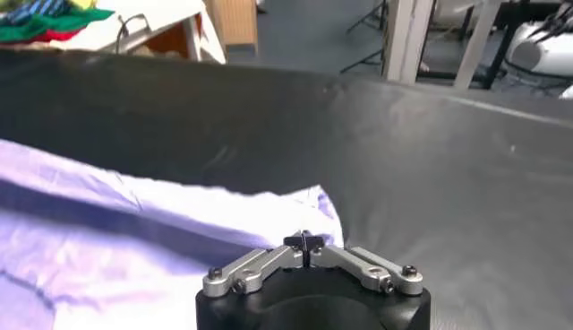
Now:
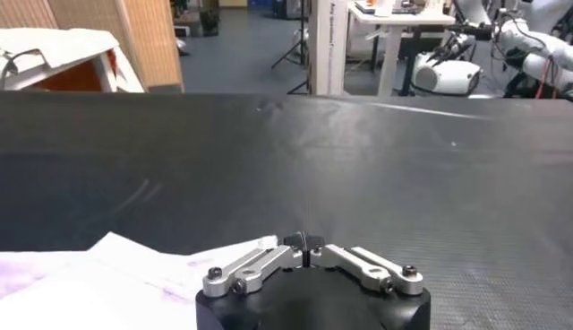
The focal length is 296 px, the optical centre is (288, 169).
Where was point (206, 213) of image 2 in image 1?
[269, 183]
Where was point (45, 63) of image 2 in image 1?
[147, 26]
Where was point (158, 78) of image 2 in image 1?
[234, 35]
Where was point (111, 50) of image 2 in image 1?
[198, 14]
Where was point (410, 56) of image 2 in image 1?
[511, 27]
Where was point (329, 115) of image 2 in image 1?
[390, 103]
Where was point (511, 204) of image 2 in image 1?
[555, 219]
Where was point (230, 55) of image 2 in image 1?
[307, 15]
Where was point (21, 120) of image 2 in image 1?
[133, 83]
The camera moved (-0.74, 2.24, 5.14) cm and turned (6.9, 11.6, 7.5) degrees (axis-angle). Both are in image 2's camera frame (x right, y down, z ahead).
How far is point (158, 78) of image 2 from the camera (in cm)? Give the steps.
In image 1: (234, 35)
Lens distortion: small
With the camera's turn undone = (234, 35) rotated by (-6.9, -11.6, -7.5) degrees = (157, 81)
Parallax in y = 81 - 78 = 3 px, too small to triangulate
Depth ≈ 249.5 cm
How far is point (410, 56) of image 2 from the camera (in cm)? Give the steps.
In image 1: (511, 27)
Lens distortion: small
With the camera's turn undone = (511, 27) rotated by (-6.9, -11.6, -7.5) degrees = (406, 62)
Parallax in y = 62 - 56 = 6 px, too small to triangulate
Depth ≈ 202.4 cm
